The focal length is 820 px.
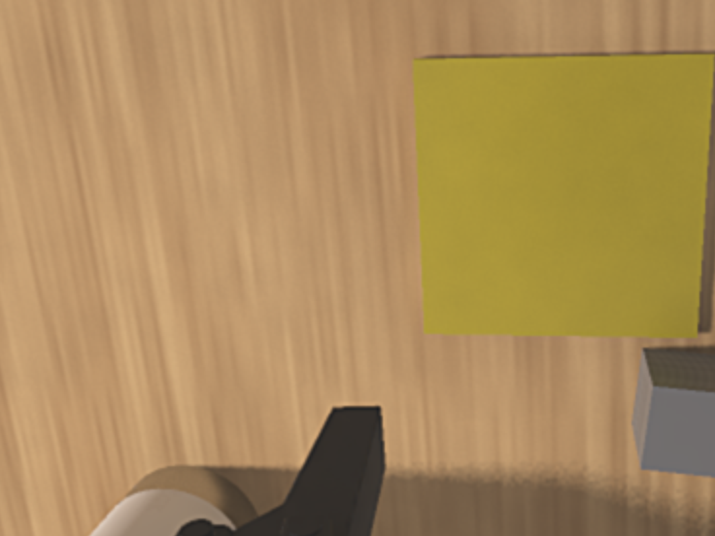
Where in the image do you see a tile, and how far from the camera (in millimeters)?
(562,193), 234 millimeters

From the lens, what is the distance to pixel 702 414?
0.219 m

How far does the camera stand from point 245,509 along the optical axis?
290mm

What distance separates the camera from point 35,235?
281 mm

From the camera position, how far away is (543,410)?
0.260 metres

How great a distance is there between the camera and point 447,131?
0.236 metres

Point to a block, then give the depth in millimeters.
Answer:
(694,406), 219 millimeters

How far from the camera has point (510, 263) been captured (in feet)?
0.800

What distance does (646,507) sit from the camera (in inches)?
10.31
